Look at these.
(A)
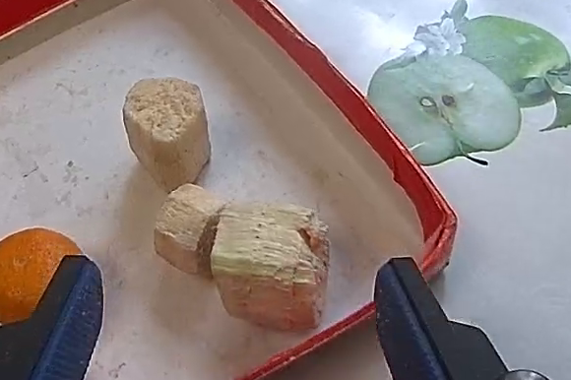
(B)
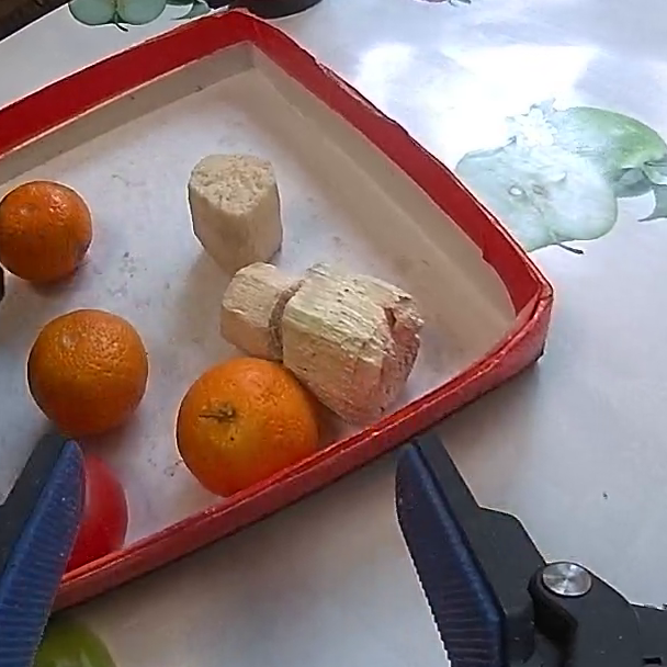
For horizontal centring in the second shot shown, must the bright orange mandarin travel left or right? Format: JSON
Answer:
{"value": "right"}
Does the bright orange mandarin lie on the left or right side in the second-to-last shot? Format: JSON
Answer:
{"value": "left"}
